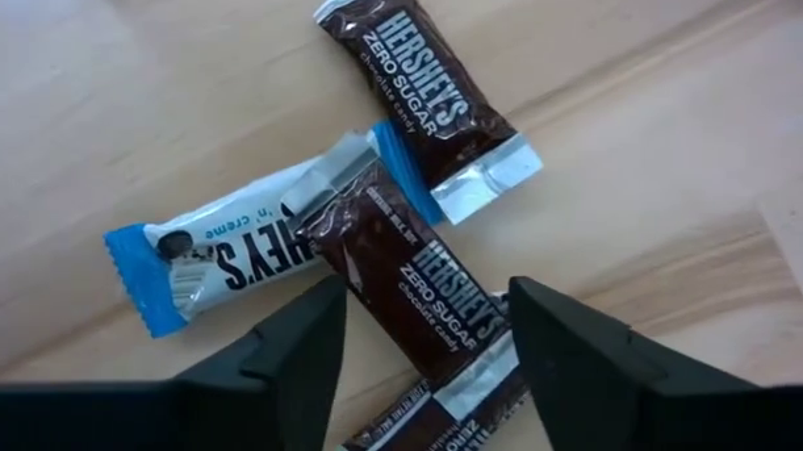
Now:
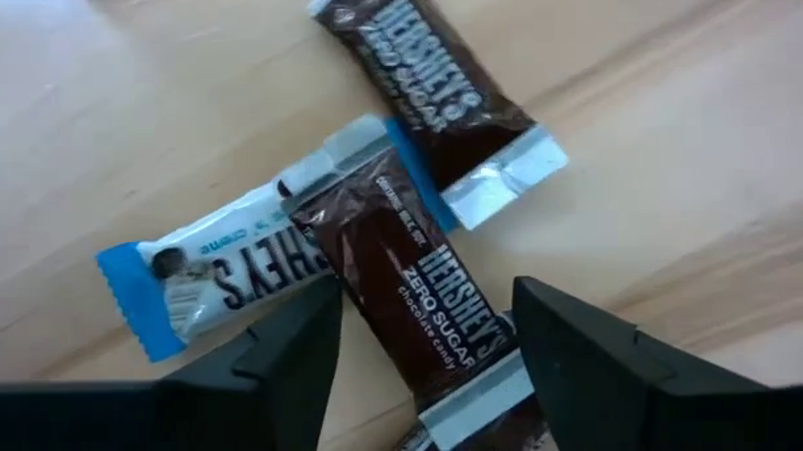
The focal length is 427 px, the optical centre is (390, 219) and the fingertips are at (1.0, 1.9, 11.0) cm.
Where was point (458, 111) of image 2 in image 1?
[447, 117]
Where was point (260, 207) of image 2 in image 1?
[263, 196]
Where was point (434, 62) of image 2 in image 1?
[428, 72]
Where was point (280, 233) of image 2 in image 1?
[281, 221]
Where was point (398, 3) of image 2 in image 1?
[398, 17]
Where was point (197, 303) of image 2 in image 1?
[201, 283]
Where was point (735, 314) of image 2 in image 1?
[680, 306]
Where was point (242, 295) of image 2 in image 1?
[243, 276]
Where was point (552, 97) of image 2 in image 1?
[531, 109]
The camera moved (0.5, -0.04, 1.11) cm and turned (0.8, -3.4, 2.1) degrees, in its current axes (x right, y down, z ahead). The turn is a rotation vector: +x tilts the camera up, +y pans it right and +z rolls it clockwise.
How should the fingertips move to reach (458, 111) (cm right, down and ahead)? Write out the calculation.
In image 1: (447, 117)
Lens distortion: small, but the parallax is too slight for a reliable depth
Estimated depth ≈ 10.6 cm
Right of the camera = (x − centre x) × depth / focal length = (458 − 390) × 10.6 / 427 = 1.7 cm
Down from the camera = (y − centre y) × depth / focal length = (111 − 219) × 10.6 / 427 = -2.7 cm
Offset = (right, down, depth) − fingertips = (1.7, -2.7, 10.6) − (1.0, 1.9, 11.0) = (0.7, -4.6, -0.4) cm
Between the fingers? no
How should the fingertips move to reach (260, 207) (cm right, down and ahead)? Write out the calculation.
In image 1: (263, 196)
Lens distortion: small
Corrected for the turn = (263, 196) rotated by (-0.8, 3.4, -2.1) degrees = (290, 206)
Shift in x = 290 − 260 = 30 px
Pixels from centre = 290 − 390 = -100 px
Depth = (focal length × move right − pixels from centre × move ahead) / shift = (427 × 0.5 − (-100) × 1.11) / 30 = (213.5 − (-111)) / 30 = 324.5 / 30 = 10.8 cm
Right of the camera = (x − centre x) × depth / focal length = (260 − 390) × 10.8 / 427 = -3.3 cm
Down from the camera = (y − centre y) × depth / focal length = (207 − 219) × 10.8 / 427 = -0.3 cm
Offset = (right, down, depth) − fingertips = (-3.3, -0.3, 10.8) − (1.0, 1.9, 11.0) = (-4.3, -2.2, -0.2) cm
Between the fingers? no
